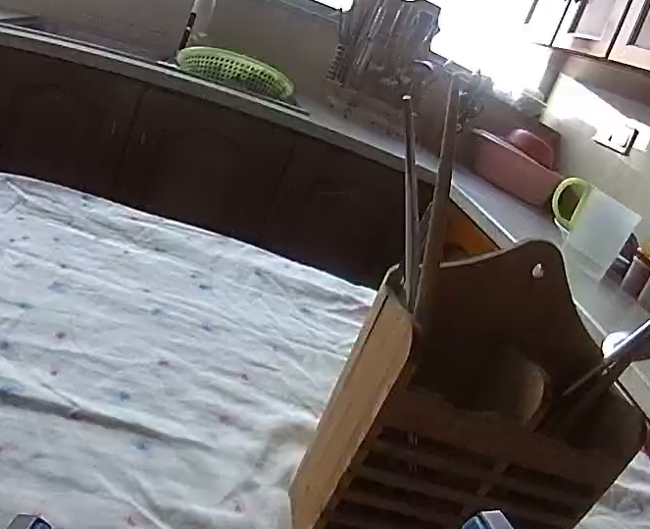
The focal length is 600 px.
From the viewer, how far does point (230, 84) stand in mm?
1351

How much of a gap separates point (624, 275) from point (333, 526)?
1176mm

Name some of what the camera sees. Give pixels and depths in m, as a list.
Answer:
- spoon (627, 345): 0.311 m
- wooden utensil holder (456, 463): 0.263 m
- green basket (235, 71): 1.359 m

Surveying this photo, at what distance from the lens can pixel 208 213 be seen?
4.498 ft

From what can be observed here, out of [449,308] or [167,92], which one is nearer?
[449,308]

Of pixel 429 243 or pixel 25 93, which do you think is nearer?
pixel 429 243

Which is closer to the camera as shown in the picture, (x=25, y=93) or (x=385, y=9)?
(x=25, y=93)

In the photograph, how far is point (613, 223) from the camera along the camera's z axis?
3.644 feet

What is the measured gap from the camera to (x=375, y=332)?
28.9 cm

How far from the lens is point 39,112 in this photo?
1206mm

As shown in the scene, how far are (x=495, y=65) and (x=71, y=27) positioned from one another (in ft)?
4.634

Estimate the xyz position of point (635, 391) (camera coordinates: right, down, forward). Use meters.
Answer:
(0.393, 0.143, 0.675)

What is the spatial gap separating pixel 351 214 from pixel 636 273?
2.178 ft

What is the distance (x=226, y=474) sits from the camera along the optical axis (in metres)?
0.318

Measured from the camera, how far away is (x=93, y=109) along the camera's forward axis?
122.8cm

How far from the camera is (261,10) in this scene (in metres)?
1.690

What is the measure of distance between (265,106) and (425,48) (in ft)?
2.045

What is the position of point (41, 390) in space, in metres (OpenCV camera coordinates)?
(-0.160, 0.068, 0.310)
